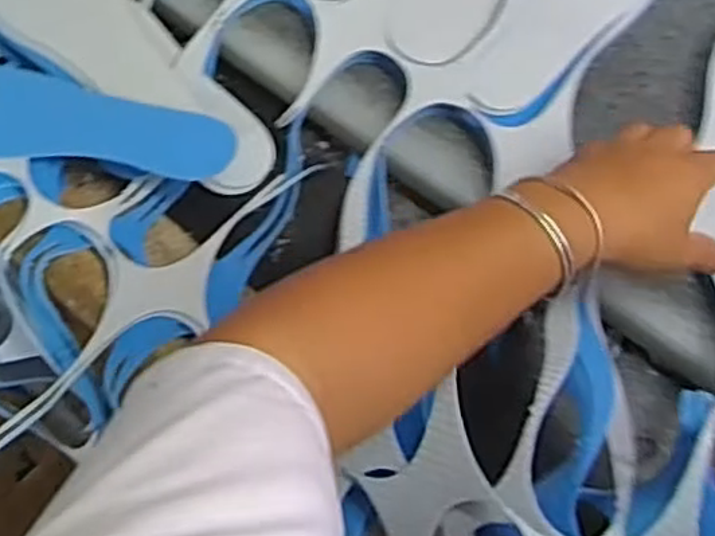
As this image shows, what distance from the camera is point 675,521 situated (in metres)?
0.469

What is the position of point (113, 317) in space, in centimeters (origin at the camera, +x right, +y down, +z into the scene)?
(-15.5, 3.2, 51.1)

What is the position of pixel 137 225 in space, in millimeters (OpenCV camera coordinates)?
(-156, -30, 566)

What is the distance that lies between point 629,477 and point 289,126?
308mm

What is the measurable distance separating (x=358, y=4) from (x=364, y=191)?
0.503 feet

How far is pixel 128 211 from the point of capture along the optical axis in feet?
1.839

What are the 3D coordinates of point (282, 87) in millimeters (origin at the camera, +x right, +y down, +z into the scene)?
(-58, -140, 628)

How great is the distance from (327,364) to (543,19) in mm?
369

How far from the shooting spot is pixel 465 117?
1.987ft

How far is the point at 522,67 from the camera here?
0.620 meters

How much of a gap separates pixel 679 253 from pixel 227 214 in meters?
0.285

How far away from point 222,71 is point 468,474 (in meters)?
0.354

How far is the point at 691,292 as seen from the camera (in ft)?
1.945

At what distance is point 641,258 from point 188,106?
32.1cm

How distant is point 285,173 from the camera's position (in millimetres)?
616

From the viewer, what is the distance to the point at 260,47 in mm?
631

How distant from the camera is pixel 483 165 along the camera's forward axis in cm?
60.7

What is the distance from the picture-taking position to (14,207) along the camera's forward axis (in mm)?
534
